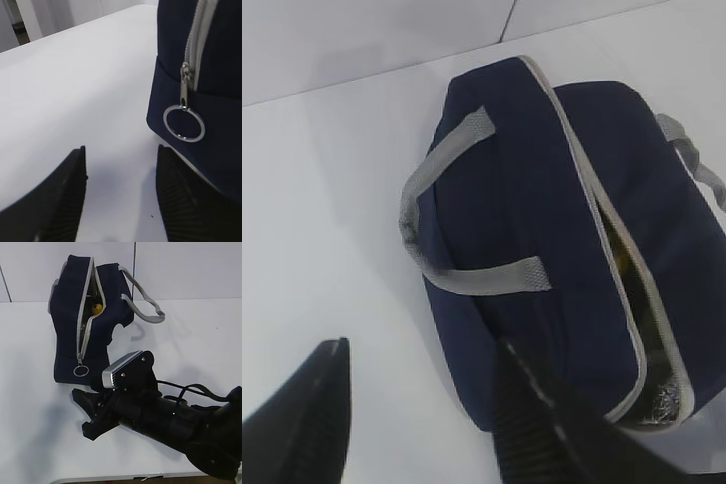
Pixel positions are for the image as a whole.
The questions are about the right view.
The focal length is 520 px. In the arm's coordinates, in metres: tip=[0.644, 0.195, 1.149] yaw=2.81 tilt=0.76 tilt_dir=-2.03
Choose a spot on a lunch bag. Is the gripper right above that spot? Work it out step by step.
Lunch bag: pixel (542, 214)
Spot straight below the gripper: (365, 429)
Offset right in the image: about 0.076 m
Offset up in the image: about 0.097 m
Image right, in the arm's axes = (cos(yaw), sin(yaw)) = (cos(2.81), sin(2.81)) = (-0.946, 0.326)
Image up, in the arm's axes = (-sin(yaw), cos(yaw)) = (-0.326, -0.946)
Move = offset right * image right + offset up * image up = 0.076 * (-0.946, 0.326) + 0.097 * (-0.326, -0.946) = (-0.104, -0.067) m
Target = tip + move = (0.644, 0.195) + (-0.104, -0.067) = (0.540, 0.128) m
Length of the move = sqrt((-0.104)^2 + (-0.067)^2) = 0.124 m
Lined up (within 0.02 m)? 0.124 >= 0.02, so no
